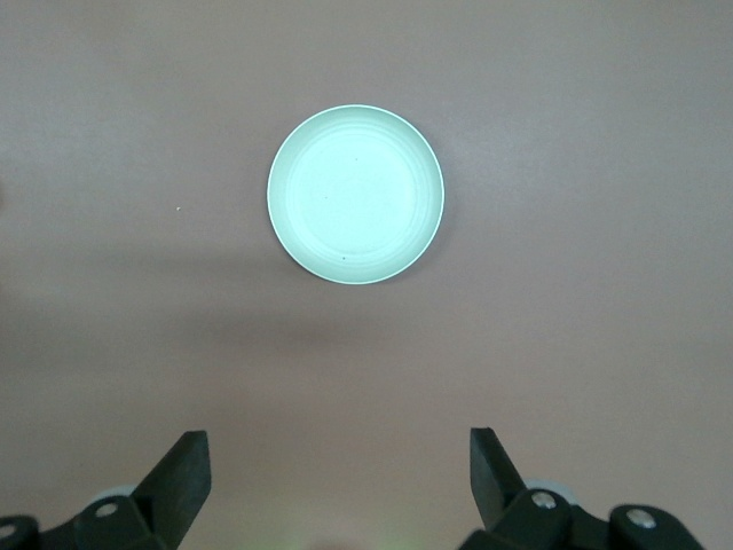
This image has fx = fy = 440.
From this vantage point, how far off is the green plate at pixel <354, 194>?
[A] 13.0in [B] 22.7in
[B] 22.7in
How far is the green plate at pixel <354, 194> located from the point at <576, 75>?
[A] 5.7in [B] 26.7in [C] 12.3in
[C] 12.3in
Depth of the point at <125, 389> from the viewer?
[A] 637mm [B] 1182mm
[A] 637mm
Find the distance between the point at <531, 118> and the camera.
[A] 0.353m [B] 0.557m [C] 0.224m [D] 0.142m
[B] 0.557m
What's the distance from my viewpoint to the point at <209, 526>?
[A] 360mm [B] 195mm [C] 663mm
[C] 663mm
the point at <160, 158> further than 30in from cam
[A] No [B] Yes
[A] No
